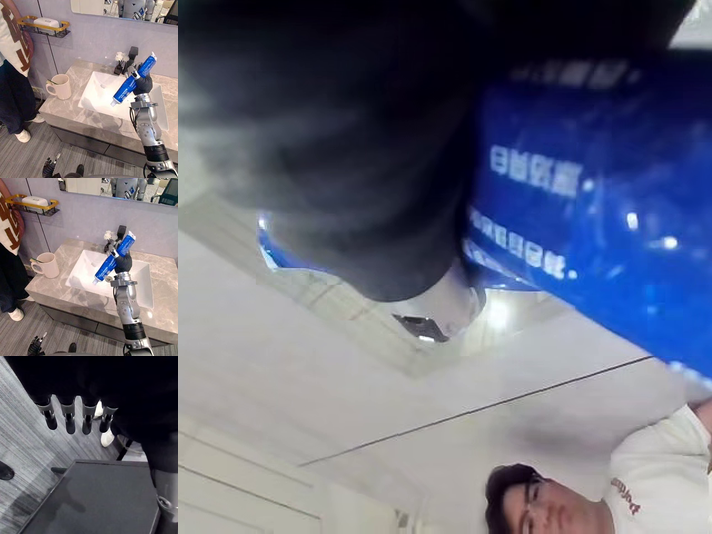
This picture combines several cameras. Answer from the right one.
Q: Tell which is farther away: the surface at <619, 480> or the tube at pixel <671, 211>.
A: The surface at <619, 480>
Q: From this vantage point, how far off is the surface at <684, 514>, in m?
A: 0.583 meters
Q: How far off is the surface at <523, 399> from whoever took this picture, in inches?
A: 30.2 inches
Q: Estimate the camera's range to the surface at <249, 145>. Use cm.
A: 5.4 centimeters
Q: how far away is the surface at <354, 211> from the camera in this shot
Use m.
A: 0.065 meters
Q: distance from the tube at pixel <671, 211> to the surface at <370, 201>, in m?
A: 0.050 meters
